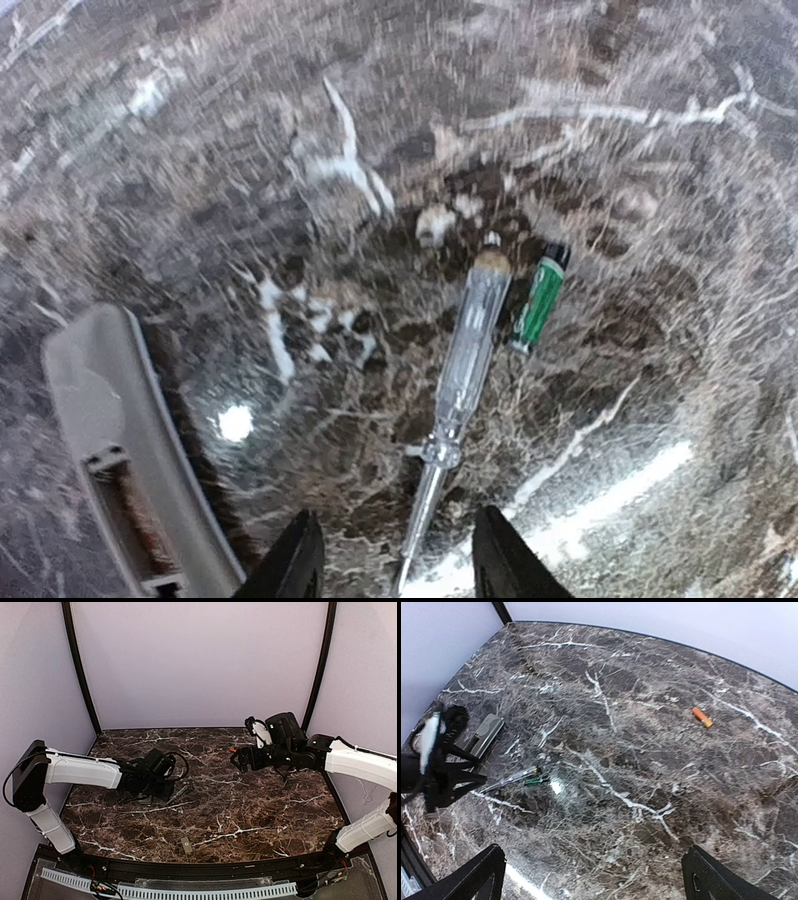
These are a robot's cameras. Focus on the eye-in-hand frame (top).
- the screwdriver near 465,360 from gripper fingertips (mm): 69
- the green battery near 539,297 forward separation from the fingertips along the approach axis (mm): 68
- the green battery near 539,297 L/R of the fingertips: right
